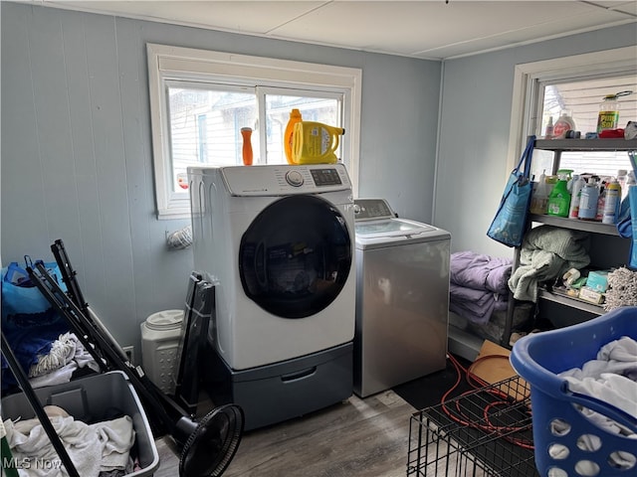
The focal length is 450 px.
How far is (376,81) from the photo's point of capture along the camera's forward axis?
3096 millimetres

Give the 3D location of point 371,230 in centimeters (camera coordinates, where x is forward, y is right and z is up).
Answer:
(263, 31, 5)

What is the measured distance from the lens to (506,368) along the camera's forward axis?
8.25 feet

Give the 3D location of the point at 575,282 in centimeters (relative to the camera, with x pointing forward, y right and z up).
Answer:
(229, 131, -23)

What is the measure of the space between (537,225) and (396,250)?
1024 mm

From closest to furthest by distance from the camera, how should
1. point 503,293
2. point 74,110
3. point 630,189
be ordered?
point 630,189 < point 74,110 < point 503,293

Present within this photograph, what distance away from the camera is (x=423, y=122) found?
11.0ft

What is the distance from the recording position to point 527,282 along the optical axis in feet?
7.91

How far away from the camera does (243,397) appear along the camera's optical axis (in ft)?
6.80

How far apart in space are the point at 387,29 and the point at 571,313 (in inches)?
77.4

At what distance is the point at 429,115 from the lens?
338 centimetres

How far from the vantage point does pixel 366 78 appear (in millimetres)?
3049

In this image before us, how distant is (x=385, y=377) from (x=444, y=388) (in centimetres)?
36

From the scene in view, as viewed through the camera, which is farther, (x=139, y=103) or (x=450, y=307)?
(x=450, y=307)

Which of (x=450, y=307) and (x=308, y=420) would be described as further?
(x=450, y=307)

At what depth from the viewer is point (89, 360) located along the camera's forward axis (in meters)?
2.00

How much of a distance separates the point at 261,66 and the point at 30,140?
1.27 metres

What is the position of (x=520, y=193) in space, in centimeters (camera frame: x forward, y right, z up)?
(234, 105, 24)

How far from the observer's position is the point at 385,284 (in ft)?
7.76

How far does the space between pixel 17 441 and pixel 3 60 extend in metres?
1.62

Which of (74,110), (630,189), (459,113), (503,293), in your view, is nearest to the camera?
(630,189)

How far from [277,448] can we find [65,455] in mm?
977

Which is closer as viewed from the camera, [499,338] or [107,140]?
[107,140]
